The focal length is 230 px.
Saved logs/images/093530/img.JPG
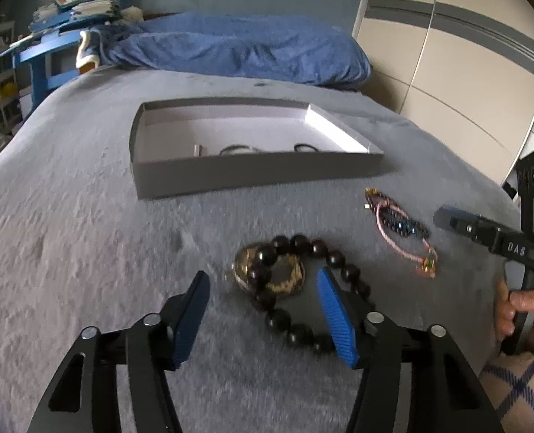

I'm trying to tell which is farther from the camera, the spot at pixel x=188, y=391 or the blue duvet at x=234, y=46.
the blue duvet at x=234, y=46
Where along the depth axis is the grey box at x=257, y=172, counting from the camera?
about 202 millimetres
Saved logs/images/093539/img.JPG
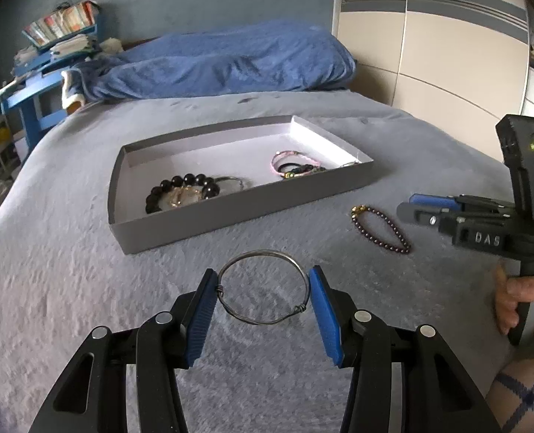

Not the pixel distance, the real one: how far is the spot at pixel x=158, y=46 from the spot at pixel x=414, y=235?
about 1318 millimetres
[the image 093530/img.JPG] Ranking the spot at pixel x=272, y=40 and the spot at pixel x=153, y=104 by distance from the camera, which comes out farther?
the spot at pixel x=272, y=40
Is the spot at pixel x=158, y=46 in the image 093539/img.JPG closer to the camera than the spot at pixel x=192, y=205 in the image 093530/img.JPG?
no
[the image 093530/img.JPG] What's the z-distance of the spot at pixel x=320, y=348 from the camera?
about 105 millimetres
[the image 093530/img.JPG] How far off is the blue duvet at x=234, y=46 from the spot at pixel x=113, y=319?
about 1040 millimetres
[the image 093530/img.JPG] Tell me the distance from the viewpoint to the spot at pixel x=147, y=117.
about 276 millimetres
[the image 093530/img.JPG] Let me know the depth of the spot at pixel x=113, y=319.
about 98 millimetres
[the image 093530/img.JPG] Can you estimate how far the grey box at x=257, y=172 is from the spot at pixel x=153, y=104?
about 207 millimetres
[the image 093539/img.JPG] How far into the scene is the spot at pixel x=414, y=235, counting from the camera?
about 205 millimetres
